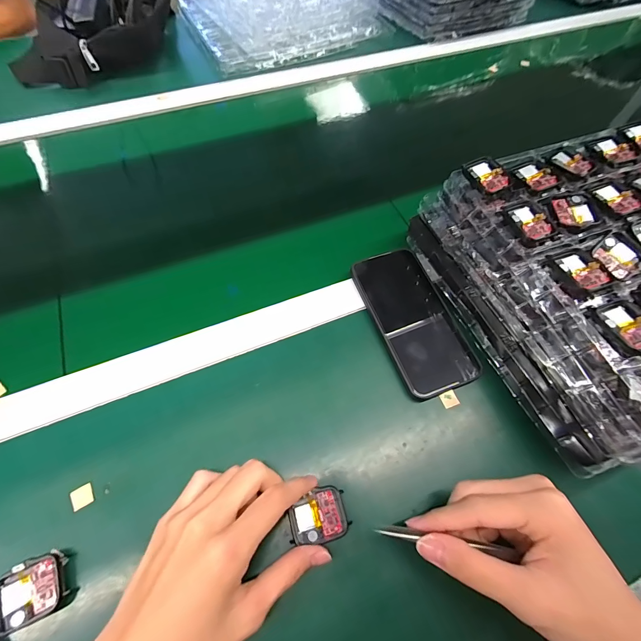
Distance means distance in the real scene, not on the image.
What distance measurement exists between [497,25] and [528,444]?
0.86m

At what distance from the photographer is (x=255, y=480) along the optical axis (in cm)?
24.8

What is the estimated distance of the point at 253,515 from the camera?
224 mm

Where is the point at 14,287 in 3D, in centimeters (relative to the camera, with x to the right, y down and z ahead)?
(-90.9, -9.9, 100.6)

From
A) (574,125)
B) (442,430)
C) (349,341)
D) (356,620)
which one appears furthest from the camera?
(574,125)

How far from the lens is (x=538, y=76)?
1.23 m

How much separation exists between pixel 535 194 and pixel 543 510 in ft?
0.91

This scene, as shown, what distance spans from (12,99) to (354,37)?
0.58 m

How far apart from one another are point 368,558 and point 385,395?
13.3 cm

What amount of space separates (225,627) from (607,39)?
1413mm

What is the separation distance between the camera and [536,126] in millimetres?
1351

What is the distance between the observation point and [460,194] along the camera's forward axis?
0.34 m

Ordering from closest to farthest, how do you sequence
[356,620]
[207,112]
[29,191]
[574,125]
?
[356,620] → [207,112] → [29,191] → [574,125]

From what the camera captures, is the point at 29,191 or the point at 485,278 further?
the point at 29,191

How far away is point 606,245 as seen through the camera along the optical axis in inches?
11.54

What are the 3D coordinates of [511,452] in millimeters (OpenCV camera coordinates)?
(174, 121, 310)

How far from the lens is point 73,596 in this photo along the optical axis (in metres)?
0.25

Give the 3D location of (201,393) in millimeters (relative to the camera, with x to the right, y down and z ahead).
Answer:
(-114, 70, 325)

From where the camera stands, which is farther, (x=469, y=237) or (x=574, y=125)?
(x=574, y=125)

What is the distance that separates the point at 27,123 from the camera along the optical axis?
509 millimetres

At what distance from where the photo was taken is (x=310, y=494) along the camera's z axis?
0.903 ft

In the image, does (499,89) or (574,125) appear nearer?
(574,125)

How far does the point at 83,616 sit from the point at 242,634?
124 mm
